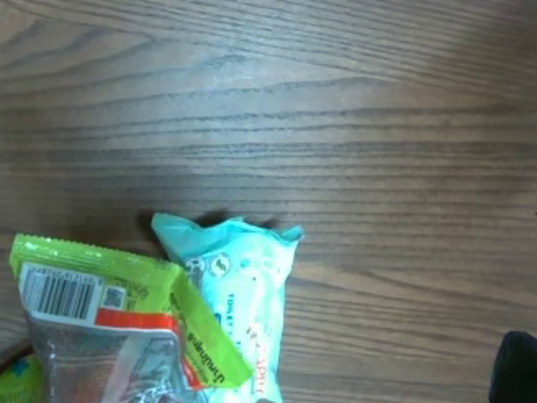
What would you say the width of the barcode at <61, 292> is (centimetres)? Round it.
2 centimeters.
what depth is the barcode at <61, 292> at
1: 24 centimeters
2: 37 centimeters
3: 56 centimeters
1: 24 centimeters
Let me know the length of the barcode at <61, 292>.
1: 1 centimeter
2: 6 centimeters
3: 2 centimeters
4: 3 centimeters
4: 3 centimeters
